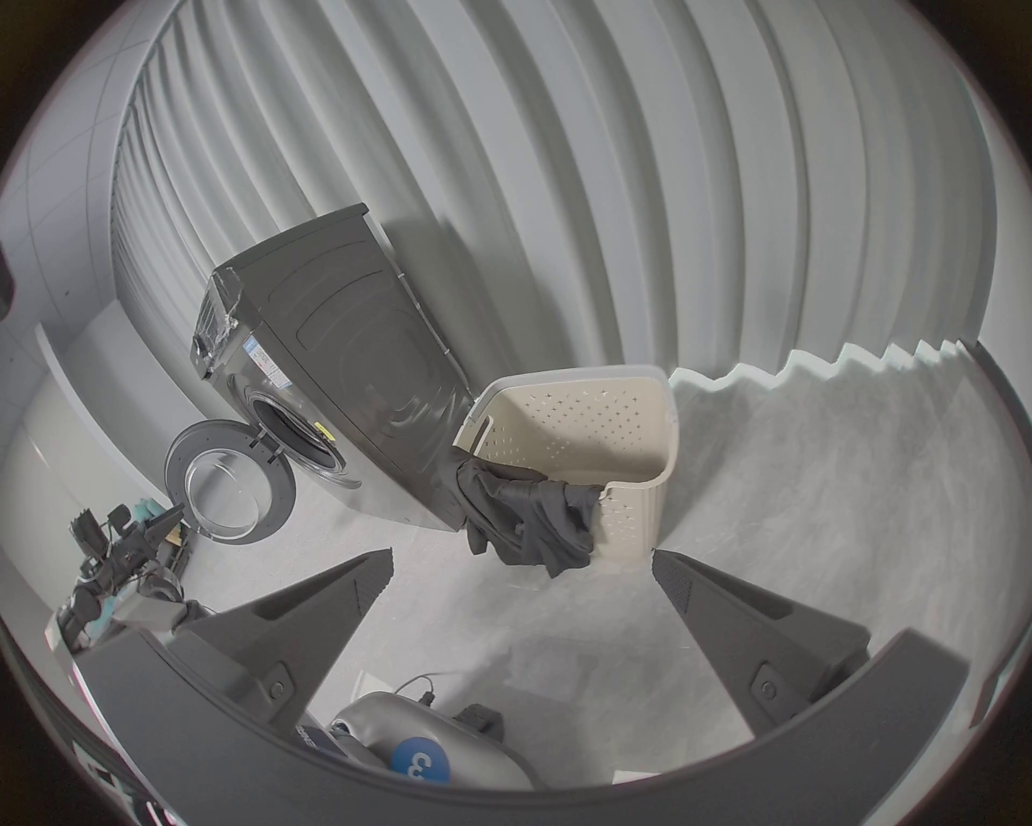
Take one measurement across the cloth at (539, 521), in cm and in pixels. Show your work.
Real span ≈ 23.9 cm
Edges: (458, 500), (590, 535)
Span in the image = √((590 − 458)² + (535 − 500)²) = 137 px
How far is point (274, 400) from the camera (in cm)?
51.3
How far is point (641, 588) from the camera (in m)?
0.516
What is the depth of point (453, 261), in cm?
80.8
